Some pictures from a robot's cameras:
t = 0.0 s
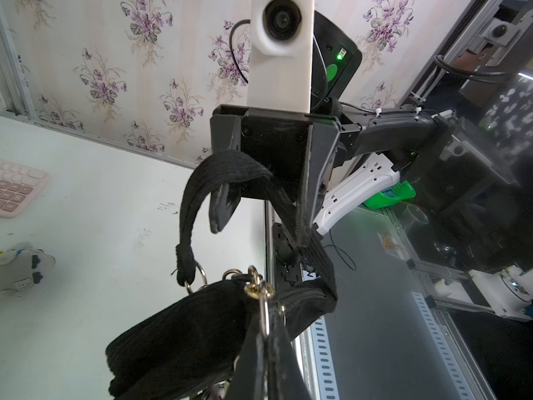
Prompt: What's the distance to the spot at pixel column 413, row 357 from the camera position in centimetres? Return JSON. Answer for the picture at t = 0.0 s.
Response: {"answer_cm": 54.3}

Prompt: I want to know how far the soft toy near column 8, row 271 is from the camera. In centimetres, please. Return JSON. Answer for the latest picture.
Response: {"answer_cm": 32.6}

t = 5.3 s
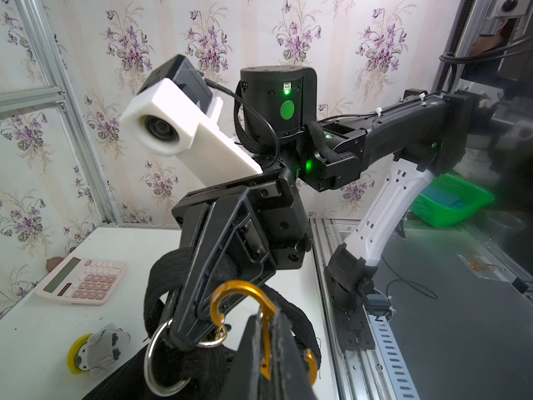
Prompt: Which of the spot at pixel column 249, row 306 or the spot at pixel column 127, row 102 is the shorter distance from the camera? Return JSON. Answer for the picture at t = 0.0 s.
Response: {"answer": "spot at pixel column 249, row 306"}

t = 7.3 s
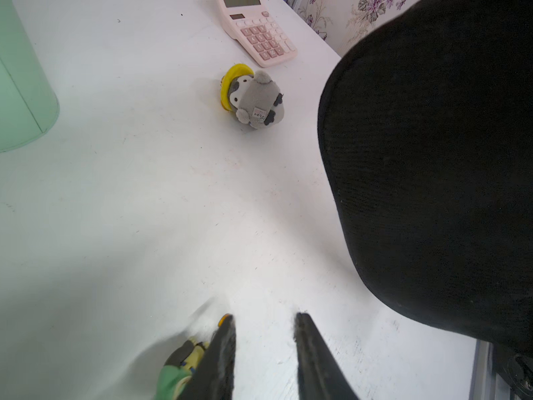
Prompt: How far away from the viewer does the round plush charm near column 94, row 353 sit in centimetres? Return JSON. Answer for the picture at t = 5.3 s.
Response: {"answer_cm": 38.9}

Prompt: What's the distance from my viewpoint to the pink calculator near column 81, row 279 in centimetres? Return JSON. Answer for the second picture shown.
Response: {"answer_cm": 55.1}

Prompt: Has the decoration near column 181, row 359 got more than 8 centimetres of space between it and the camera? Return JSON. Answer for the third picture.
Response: {"answer": true}

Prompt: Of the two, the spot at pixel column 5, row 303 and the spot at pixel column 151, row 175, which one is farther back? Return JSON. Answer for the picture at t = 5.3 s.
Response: {"answer": "spot at pixel column 151, row 175"}

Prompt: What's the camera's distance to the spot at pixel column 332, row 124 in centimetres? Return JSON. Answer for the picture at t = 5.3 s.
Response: {"answer_cm": 27.7}

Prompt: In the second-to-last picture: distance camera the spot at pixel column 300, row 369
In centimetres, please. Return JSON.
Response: {"answer_cm": 6.5}

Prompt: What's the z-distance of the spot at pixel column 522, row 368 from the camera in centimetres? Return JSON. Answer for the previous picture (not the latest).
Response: {"answer_cm": 43.0}

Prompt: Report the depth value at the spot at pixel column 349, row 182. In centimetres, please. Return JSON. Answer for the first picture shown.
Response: {"answer_cm": 45.8}

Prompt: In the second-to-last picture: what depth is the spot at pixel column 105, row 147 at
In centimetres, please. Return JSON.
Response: {"answer_cm": 72.7}

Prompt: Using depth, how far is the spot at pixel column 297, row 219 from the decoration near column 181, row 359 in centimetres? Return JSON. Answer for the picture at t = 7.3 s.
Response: {"answer_cm": 17.5}

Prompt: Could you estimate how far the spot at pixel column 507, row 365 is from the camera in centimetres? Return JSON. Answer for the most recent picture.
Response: {"answer_cm": 29.2}

